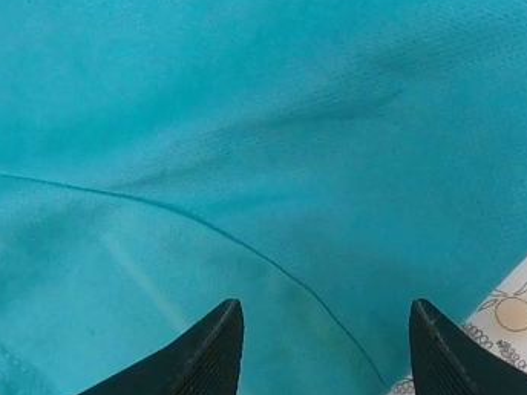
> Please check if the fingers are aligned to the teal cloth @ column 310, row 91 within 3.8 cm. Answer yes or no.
yes
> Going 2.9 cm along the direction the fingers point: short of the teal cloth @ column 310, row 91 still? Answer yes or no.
yes
